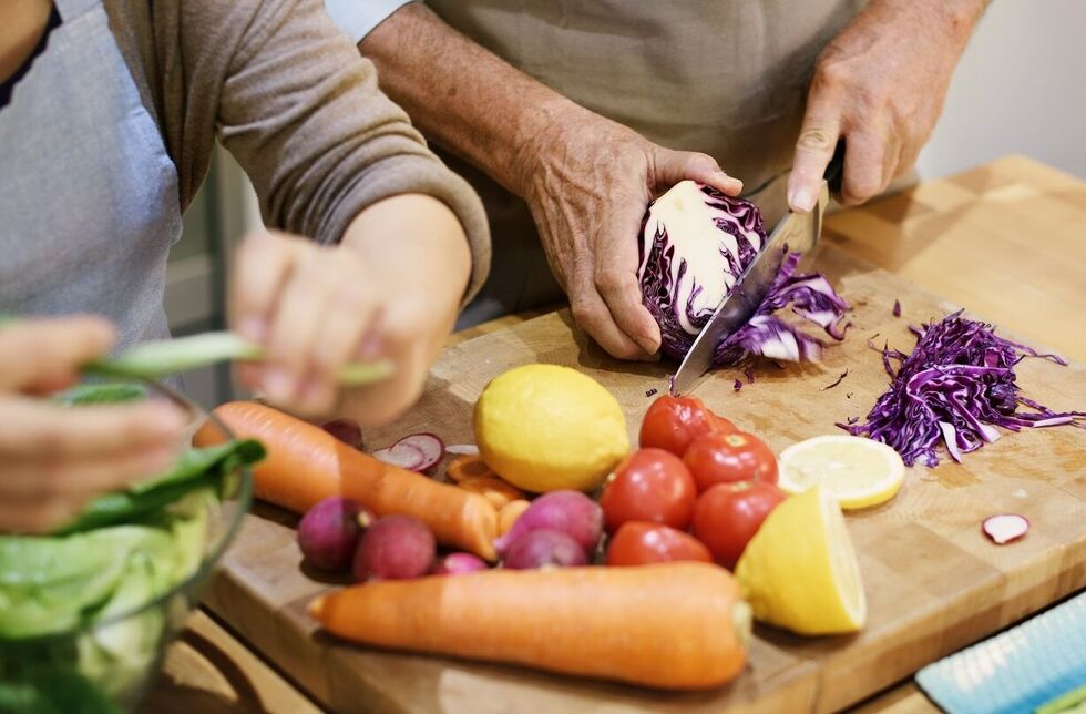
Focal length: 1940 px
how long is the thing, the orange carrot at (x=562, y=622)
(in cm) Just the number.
18.3
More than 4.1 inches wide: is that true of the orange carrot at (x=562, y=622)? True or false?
false
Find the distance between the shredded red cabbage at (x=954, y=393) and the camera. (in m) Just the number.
1.037
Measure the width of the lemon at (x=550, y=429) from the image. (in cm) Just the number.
6.0
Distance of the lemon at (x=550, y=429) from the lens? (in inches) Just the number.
35.6
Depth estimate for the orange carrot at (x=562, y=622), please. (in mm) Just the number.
805
